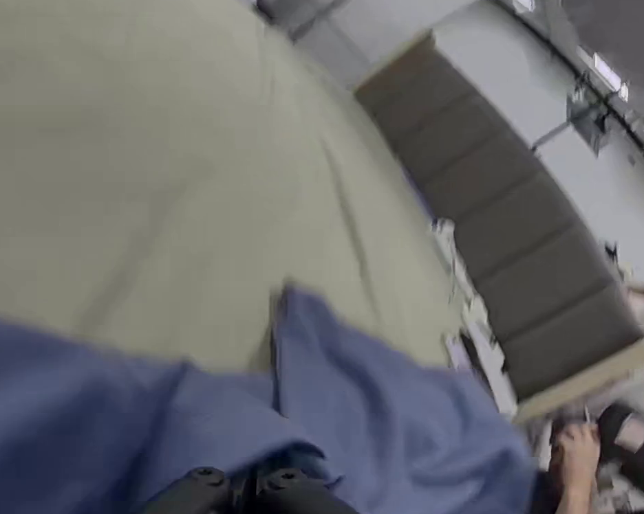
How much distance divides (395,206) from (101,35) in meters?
0.559

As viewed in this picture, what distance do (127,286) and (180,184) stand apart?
79mm

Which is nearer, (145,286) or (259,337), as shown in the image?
(145,286)

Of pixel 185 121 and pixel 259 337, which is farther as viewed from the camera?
pixel 185 121

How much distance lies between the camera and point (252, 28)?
67.5 cm

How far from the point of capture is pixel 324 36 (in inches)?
120.94

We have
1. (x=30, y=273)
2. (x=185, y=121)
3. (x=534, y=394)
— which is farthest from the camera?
(x=534, y=394)

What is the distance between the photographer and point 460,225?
101.0 cm

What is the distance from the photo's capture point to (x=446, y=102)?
1.112 metres

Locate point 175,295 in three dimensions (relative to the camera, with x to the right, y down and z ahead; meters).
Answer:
(-0.057, 0.015, 0.144)

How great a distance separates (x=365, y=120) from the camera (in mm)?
1156

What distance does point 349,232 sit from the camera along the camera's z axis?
0.385 m

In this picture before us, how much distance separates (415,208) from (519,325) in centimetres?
37.6

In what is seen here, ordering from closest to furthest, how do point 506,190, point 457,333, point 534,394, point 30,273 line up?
point 30,273, point 457,333, point 534,394, point 506,190

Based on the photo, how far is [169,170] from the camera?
18.9 cm

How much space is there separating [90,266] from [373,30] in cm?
326.7

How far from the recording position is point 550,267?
860 mm

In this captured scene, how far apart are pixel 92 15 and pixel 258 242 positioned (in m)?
0.209

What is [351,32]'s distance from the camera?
9.578 feet

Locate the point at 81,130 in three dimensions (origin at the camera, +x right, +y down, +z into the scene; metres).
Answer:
(-0.106, -0.060, 0.148)

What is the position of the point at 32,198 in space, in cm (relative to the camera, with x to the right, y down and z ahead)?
(-9.9, -2.3, 11.0)

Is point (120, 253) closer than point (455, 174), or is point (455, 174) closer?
point (120, 253)

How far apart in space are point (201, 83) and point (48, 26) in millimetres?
142
